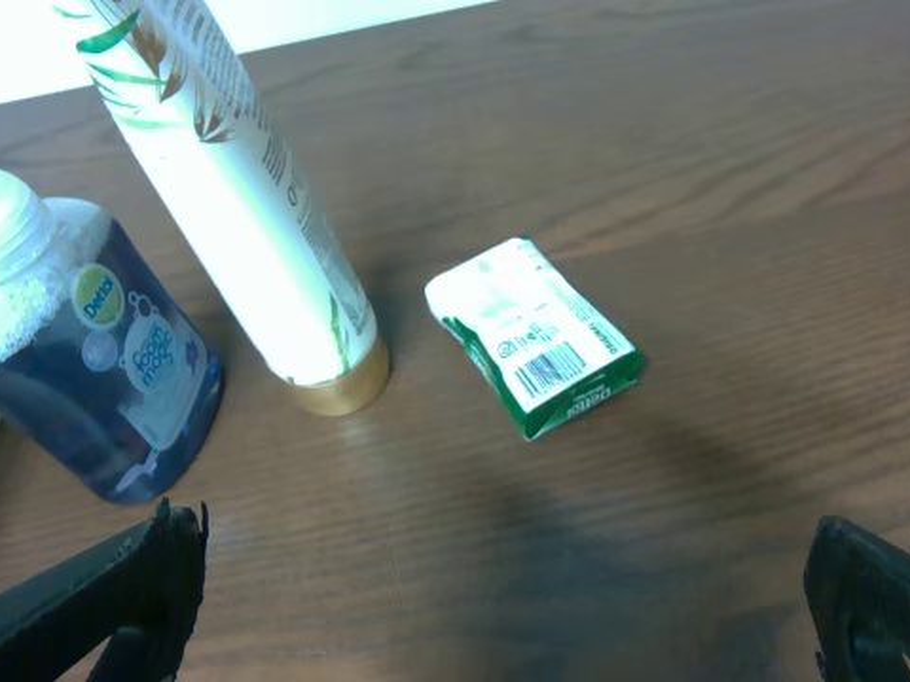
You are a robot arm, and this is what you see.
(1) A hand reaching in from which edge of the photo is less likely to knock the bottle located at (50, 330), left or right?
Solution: Right.
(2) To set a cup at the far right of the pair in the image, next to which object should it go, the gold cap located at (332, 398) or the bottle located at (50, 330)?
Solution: The gold cap.
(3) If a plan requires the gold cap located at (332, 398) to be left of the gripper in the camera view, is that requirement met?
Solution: Yes.
